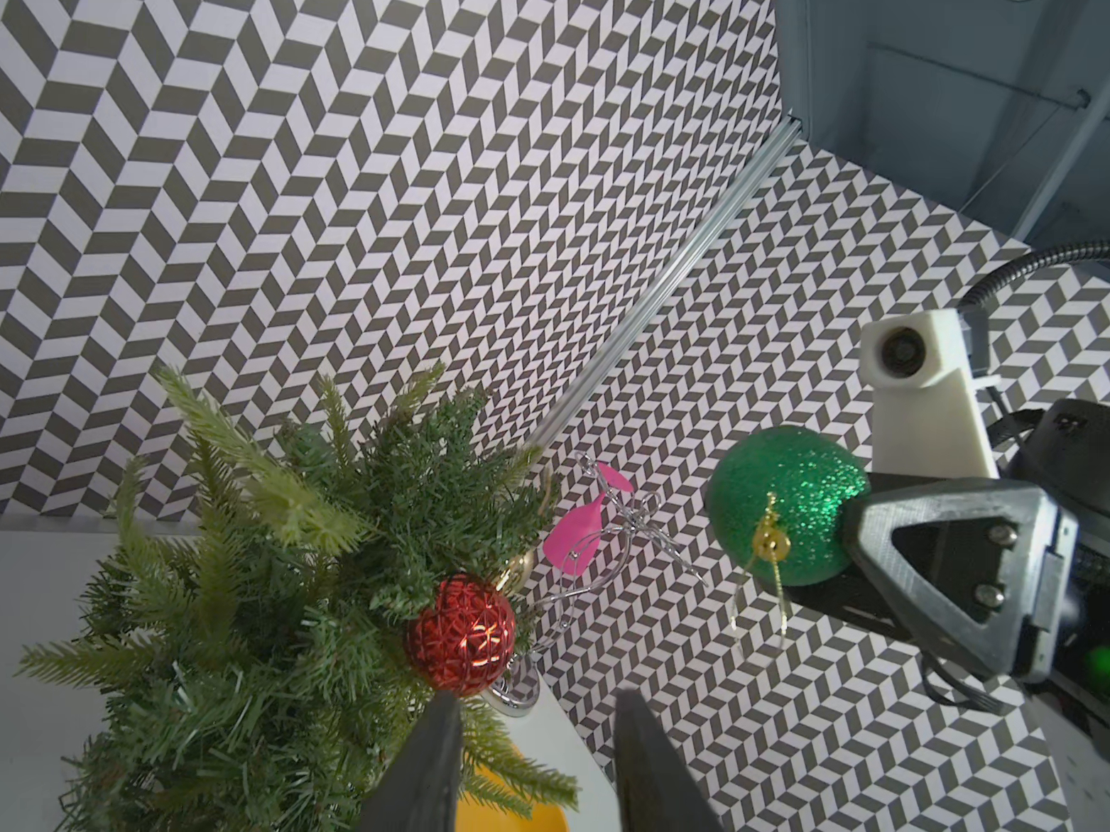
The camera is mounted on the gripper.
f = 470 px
The red patterned ornament width? No need to be exact. -> 46 mm
What's the range from the camera to the green bauble? No need to be exact. -> 170 mm
how far away is the red patterned ornament from the camera in this shot
No need to be exact. -> 218 mm
Can you estimate how far the green bauble at (789, 463) is from the red patterned ornament at (462, 635)? No need to be exact. -> 151 mm
